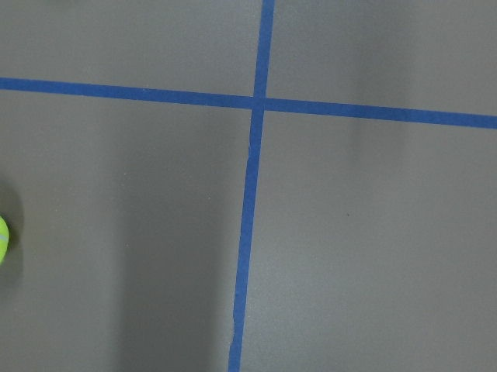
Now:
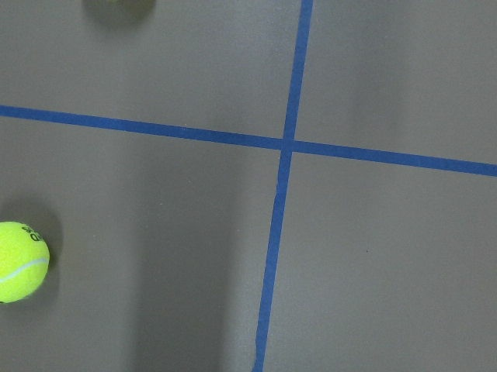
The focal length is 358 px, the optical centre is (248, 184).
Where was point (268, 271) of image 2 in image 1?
[243, 241]
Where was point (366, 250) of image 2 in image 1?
[347, 214]
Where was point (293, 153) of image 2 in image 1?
[265, 112]
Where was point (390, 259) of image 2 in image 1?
[373, 222]
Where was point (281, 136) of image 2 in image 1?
[251, 94]
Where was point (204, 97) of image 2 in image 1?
[166, 54]
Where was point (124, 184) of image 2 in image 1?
[85, 153]
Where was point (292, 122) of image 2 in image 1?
[263, 78]
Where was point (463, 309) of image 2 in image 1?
[452, 273]
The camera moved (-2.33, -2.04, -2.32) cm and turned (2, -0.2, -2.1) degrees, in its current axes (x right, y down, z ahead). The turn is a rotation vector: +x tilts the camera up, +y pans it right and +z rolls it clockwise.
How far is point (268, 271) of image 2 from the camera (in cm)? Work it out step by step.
Match in image 1: (243, 241)
Lens distortion: small
With the camera's turn undone = (243, 241) rotated by (-2, 0.2, 2.1) degrees = (242, 254)
Parallax in x = 242 - 268 = -26 px
Pixels from centre = 242 - 248 = -6 px
Depth = (focal length × move right - pixels from centre × move ahead) / parallax = (358 × (-2.33) - (-6) × (-2.32)) / (-26) = (-834.14 - 13.92) / (-26) = -848.06 / (-26) = 32.6 cm
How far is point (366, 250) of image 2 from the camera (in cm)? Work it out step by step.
Match in image 1: (347, 214)
Lens distortion: small
With the camera's turn undone = (347, 214) rotated by (-2, 0.2, 2.1) degrees = (347, 230)
Parallax in y = 230 - 250 = -20 px
Pixels from centre = 230 - 184 = 46 px
Depth = (focal length × move down - pixels from centre × move ahead) / parallax = (358 × (-2.04) - 46 × (-2.32)) / (-20) = (-730.32 - (-106.72)) / (-20) = -623.6 / (-20) = 31.2 cm
